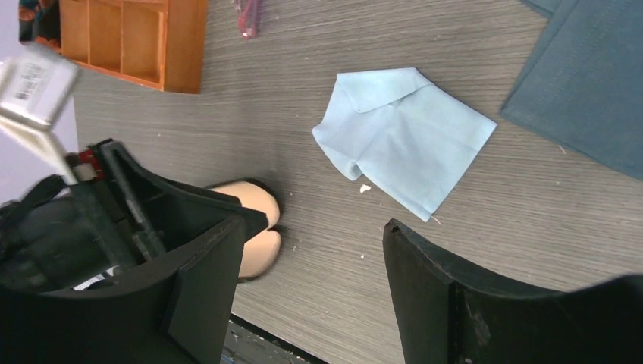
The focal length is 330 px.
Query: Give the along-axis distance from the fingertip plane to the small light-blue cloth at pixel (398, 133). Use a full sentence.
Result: Along the tool axis, the small light-blue cloth at pixel (398, 133) sits beyond the tool tip by 11.5cm.
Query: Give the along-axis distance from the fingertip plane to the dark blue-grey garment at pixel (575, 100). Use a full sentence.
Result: Along the tool axis, the dark blue-grey garment at pixel (575, 100) sits beyond the tool tip by 8.2cm.
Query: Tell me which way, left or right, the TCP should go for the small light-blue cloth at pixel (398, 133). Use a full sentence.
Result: Measured against the claw, the small light-blue cloth at pixel (398, 133) lies right.
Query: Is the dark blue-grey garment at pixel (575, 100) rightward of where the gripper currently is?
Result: yes
